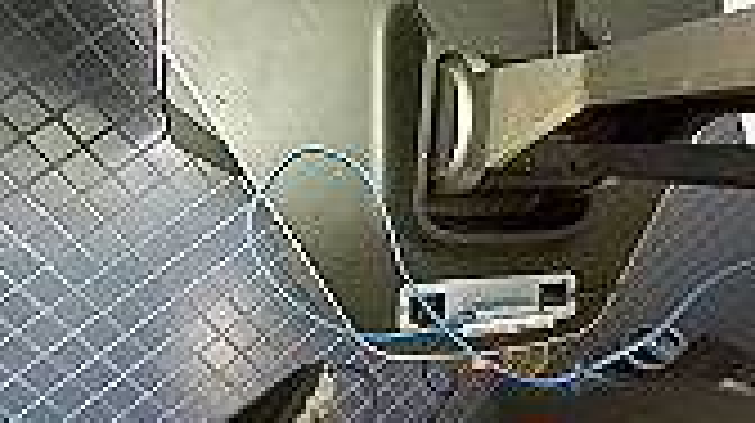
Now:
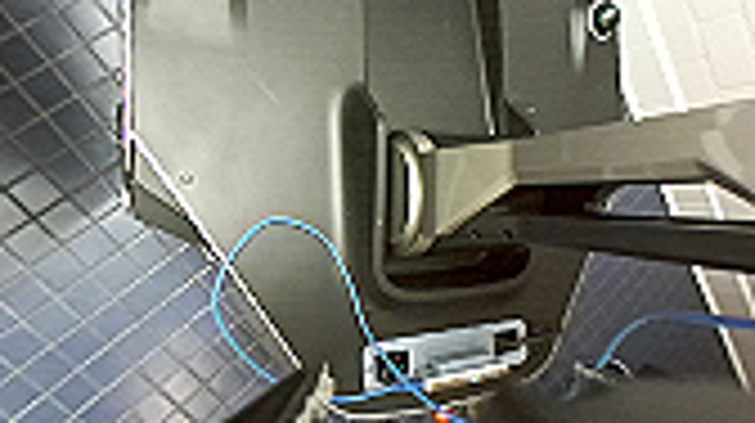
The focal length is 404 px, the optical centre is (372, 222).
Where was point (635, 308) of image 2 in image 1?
[699, 275]
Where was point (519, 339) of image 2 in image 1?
[567, 293]
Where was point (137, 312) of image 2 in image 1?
[181, 242]
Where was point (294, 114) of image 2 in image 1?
[335, 32]
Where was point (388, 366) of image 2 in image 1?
[424, 308]
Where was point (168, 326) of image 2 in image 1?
[211, 257]
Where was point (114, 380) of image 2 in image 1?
[162, 305]
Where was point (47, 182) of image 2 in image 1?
[95, 110]
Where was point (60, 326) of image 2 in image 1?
[112, 251]
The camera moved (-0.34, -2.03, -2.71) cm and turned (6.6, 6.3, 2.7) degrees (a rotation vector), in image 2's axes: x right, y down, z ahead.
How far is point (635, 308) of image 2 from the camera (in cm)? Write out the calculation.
Match in image 1: (699, 275)
Lens distortion: small
Without the rotation = (699, 275) rotated by (-6.6, -6.3, -2.7) degrees = (639, 304)
Disparity in x = 639 - 635 = 4 px, too small to triangulate
Depth by eye ~ 106.9 cm
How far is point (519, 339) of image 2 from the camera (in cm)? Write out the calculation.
Match in image 1: (567, 293)
Lens distortion: small
Without the rotation = (567, 293) rotated by (-6.6, -6.3, -2.7) degrees = (523, 330)
Disparity in y = 330 - 339 = -9 px, too small to triangulate
Depth by eye ~ 50.2 cm
